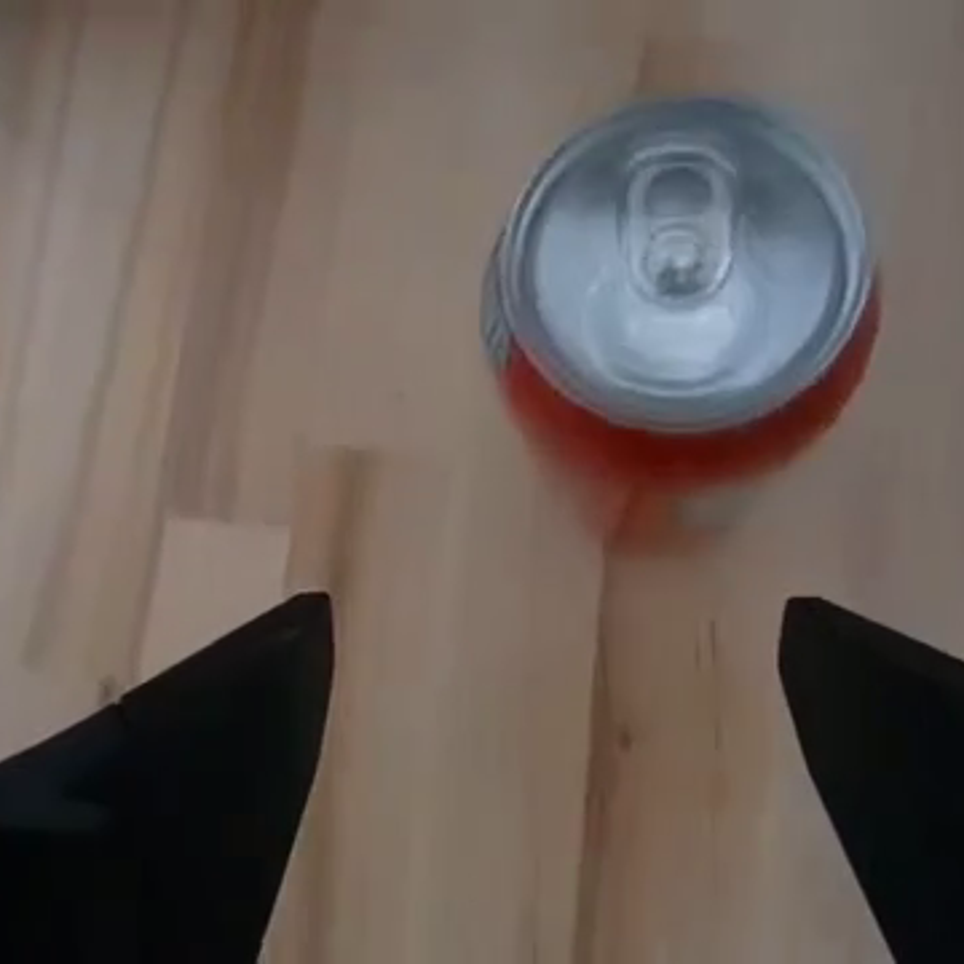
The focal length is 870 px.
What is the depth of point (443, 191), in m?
0.275
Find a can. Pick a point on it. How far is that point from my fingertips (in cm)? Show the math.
Where the fingertips would meet: pixel (565, 641), depth ≈ 11.0 cm
Can: pixel (678, 309), depth ≈ 13.1 cm
Ahead = object depth − fingertip depth = 13.1 − 11.0 = 2.1 cm
Right of the fingertips ≈ 1.9 cm
Down from the fingertips ≈ -4.6 cm
Straight-line distance = √(ahead² + right² + down²) = √(2.1² + 1.9² + (-4.6)²) = 5.4 cm
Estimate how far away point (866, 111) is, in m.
0.258
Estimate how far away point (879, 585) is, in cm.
23.2
